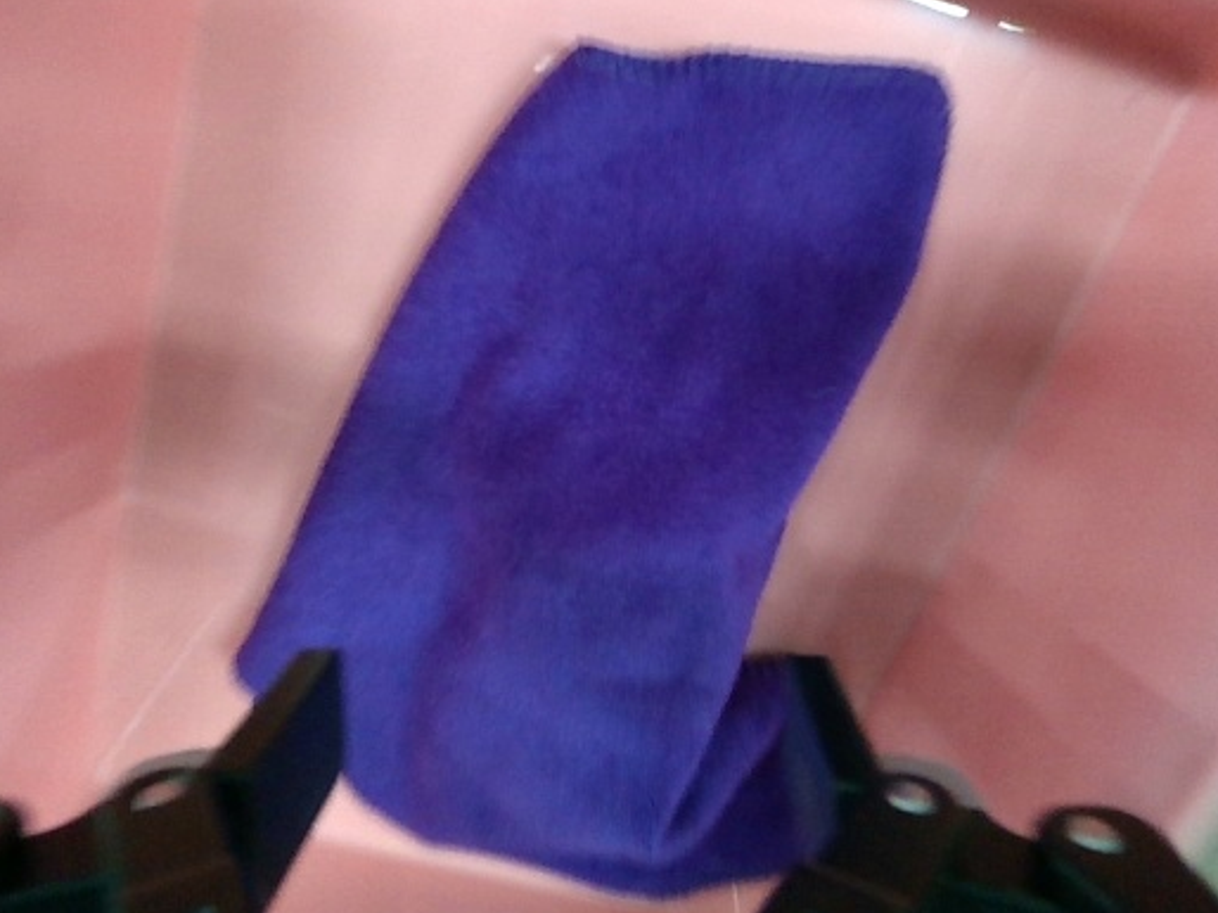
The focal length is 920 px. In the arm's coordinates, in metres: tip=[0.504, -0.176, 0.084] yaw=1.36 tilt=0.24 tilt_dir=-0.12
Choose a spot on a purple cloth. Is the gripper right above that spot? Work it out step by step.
Purple cloth: pixel (652, 302)
Where the gripper would land: (580, 512)
Error right in the picture ≈ 0.018 m
Error up in the picture ≈ 0.049 m
Picture right, in the arm's axes = (cos(yaw), sin(yaw)) = (cos(1.36), sin(1.36)) = (0.209, 0.978)
Picture up, in the arm's axes = (-sin(yaw), cos(yaw)) = (-0.978, 0.209)
Move = error right · picture right + error up · picture up = 0.018 · (0.209, 0.978) + 0.049 · (-0.978, 0.209) = (-0.044, 0.028) m
Target = tip + move = (0.504, -0.176) + (-0.044, 0.028) = (0.460, -0.148) m
Distance to move = √((-0.044)² + 0.028²) = 0.052 m
Lined up (within 0.02 m)? 0.052 ≥ 0.02, so no
